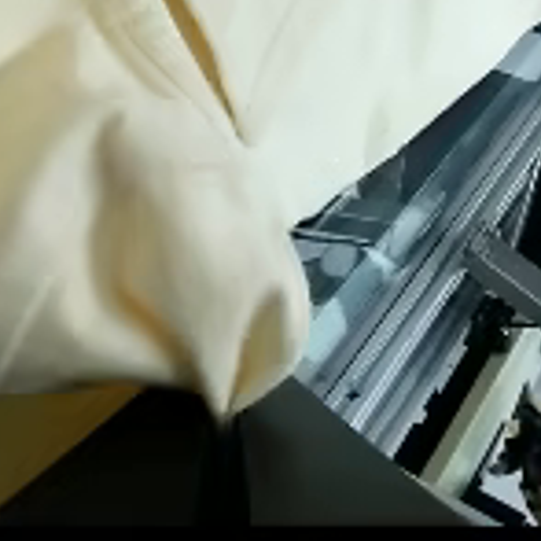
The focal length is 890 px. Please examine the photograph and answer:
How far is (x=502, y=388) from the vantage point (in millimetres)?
818

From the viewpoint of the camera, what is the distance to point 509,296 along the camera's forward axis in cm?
53.5

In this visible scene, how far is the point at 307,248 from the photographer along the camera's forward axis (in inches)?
14.50

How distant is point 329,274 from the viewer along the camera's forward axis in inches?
15.49

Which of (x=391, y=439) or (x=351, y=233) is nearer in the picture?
(x=351, y=233)

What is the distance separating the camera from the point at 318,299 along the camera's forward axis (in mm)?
391

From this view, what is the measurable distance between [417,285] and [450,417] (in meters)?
0.299

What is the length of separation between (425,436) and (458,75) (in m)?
0.461

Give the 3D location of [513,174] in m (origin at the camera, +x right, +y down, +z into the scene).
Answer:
(0.165, -0.065, 0.609)

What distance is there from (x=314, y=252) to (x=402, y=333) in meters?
0.155

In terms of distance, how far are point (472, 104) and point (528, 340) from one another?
38.5cm

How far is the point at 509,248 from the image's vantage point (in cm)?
56.0

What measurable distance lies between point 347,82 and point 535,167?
15.62 inches

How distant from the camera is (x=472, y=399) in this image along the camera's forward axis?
31.22 inches

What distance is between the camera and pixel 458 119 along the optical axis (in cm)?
47.9

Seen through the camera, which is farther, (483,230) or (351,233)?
(483,230)

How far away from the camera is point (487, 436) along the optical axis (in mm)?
837

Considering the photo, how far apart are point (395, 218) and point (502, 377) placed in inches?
16.00

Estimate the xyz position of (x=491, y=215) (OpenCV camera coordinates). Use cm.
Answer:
(14.3, -3.6, 58.0)

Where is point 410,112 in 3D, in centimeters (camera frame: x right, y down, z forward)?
(5.4, -6.1, 34.1)
